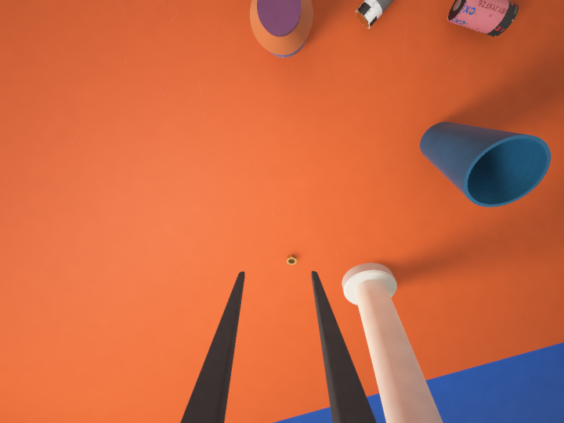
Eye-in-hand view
If the hand keeps moving straight where it points, how far until the fingertips are level with the cup at [493, 169]?
[A] 35.6 centimeters
[B] 7.8 centimeters
[C] 21.4 centimeters
[D] 12.9 centimeters
[D] 12.9 centimeters
If the hand keeps moving straight where it points, how far until the fingertips are level with the bottle at [281, 24]?
[A] 10.5 centimeters
[B] 36.1 centimeters
[C] 19.5 centimeters
[D] 66.9 centimeters
[A] 10.5 centimeters
If the hand keeps moving straight where it points, how far until the fingertips are level with the nut at [291, 262]?
[A] 51.4 centimeters
[B] 32.4 centimeters
[C] 20.5 centimeters
[C] 20.5 centimeters
If the hand keeps moving straight where it points, how far until the fingertips are level with the battery at [483, 15]?
[A] 33.1 centimeters
[B] 17.8 centimeters
[B] 17.8 centimeters
If the hand keeps moving straight where it points, how far until the fingertips are level with point [191, 163]?
[A] 22.0 centimeters
[B] 92.3 centimeters
[C] 57.2 centimeters
[D] 35.5 centimeters
[A] 22.0 centimeters
If the hand keeps moving straight where it points, how far until the fingertips are level with point [254, 95]?
[A] 21.5 centimeters
[B] 9.9 centimeters
[A] 21.5 centimeters
Is point [168, 137] positioned less than 70 centimeters from the arm's fingertips?
[A] Yes
[B] No
[A] Yes
